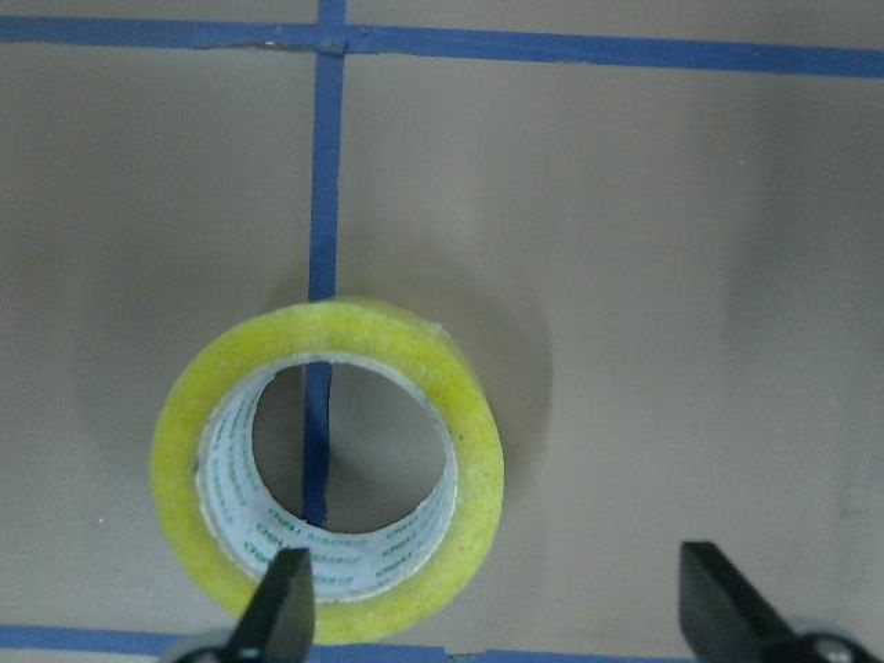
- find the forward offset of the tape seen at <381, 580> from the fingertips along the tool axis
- Roughly 4.6 centimetres.
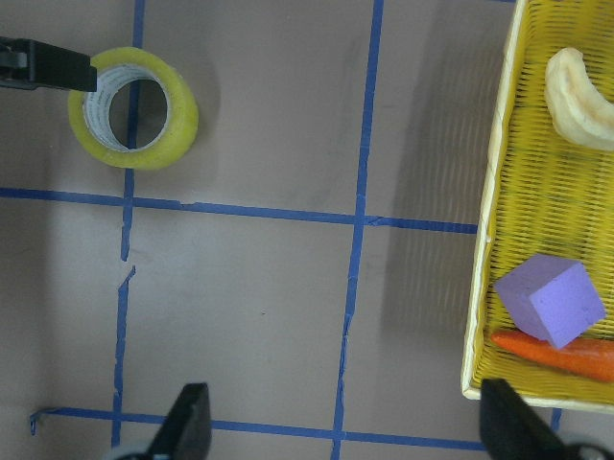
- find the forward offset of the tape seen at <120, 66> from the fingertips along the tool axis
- Roughly 27.8 centimetres.
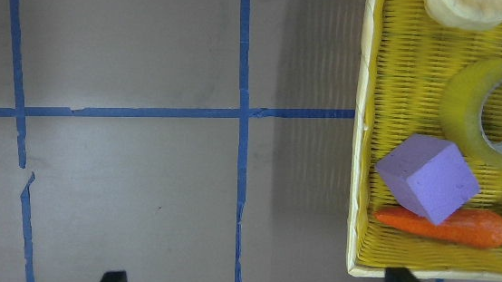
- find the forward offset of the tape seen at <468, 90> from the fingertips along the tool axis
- Roughly 26.4 centimetres.
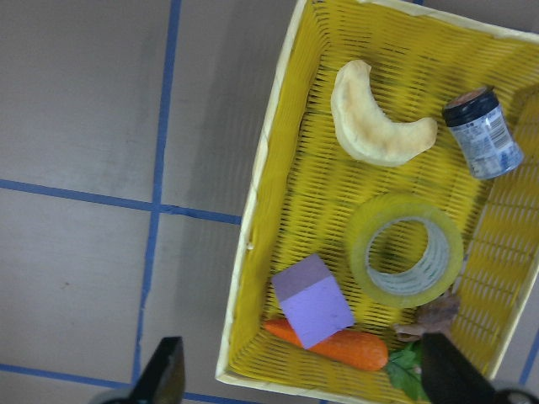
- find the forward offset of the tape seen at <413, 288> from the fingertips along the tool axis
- Roughly 23.7 centimetres.
